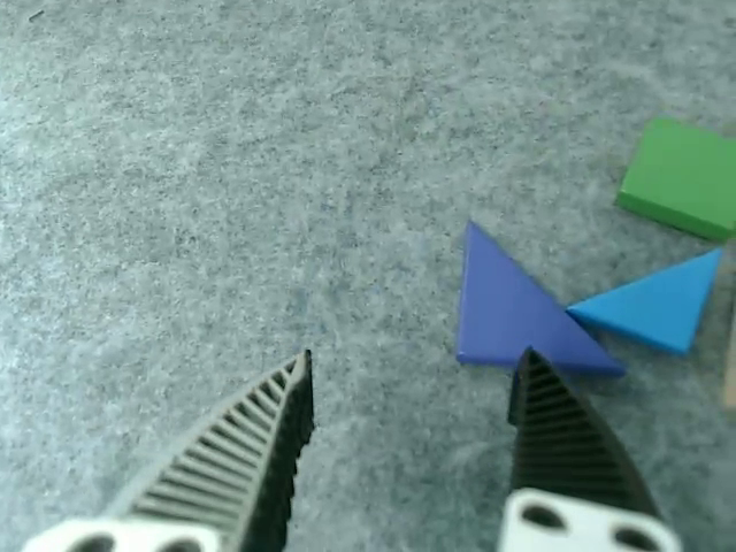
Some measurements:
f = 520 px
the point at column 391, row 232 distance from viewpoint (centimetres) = 16.6
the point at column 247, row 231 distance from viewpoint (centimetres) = 17.6
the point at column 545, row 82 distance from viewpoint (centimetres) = 17.4
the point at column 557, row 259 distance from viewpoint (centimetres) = 15.7
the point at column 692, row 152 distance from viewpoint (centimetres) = 14.8
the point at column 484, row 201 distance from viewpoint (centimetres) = 16.5
